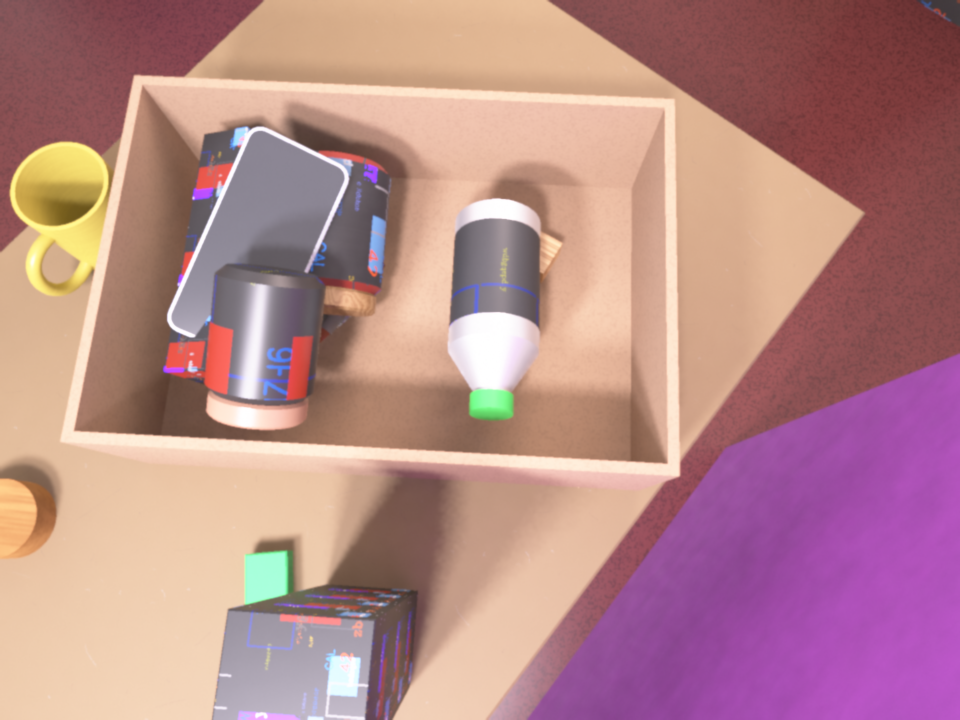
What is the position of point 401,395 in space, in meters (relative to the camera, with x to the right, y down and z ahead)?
(-0.062, 0.028, 0.566)

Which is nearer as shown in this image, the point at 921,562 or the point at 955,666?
the point at 955,666

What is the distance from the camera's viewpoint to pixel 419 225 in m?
0.60

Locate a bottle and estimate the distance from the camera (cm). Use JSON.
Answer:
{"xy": [495, 302], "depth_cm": 48.3}

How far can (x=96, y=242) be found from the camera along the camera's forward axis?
536 mm

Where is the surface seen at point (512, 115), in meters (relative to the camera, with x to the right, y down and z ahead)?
(0.023, -0.176, 0.515)

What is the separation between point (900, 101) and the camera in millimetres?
1539

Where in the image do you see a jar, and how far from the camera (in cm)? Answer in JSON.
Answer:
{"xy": [263, 345], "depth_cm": 42.2}

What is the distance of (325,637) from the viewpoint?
0.33 m

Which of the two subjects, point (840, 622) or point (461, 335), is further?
point (840, 622)

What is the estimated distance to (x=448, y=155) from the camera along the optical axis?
573 millimetres

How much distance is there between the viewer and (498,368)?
0.48m

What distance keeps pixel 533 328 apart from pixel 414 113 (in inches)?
7.11

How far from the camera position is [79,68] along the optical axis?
1576 millimetres

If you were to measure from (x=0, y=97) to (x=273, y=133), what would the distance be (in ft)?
4.84

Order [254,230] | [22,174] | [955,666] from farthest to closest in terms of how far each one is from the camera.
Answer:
[22,174] → [254,230] → [955,666]

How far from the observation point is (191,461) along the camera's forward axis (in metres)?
0.52

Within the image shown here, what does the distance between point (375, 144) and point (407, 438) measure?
0.23 m

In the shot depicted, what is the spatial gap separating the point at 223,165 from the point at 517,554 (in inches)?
14.01
